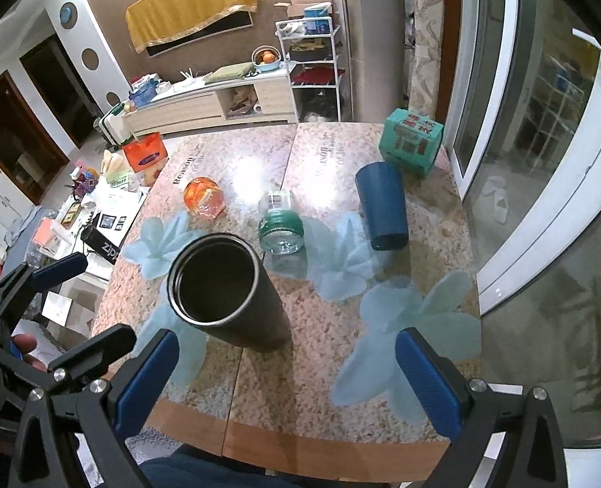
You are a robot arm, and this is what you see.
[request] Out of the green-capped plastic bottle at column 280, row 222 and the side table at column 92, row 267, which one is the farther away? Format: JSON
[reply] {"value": "side table"}
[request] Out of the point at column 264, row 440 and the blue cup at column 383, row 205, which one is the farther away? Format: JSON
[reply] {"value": "blue cup at column 383, row 205"}
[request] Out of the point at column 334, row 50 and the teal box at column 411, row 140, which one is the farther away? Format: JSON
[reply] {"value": "point at column 334, row 50"}
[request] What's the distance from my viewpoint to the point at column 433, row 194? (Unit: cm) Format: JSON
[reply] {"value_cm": 41.6}
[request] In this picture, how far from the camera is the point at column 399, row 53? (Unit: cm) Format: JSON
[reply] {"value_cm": 116.0}
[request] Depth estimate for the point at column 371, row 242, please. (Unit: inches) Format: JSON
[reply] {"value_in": 13.8}
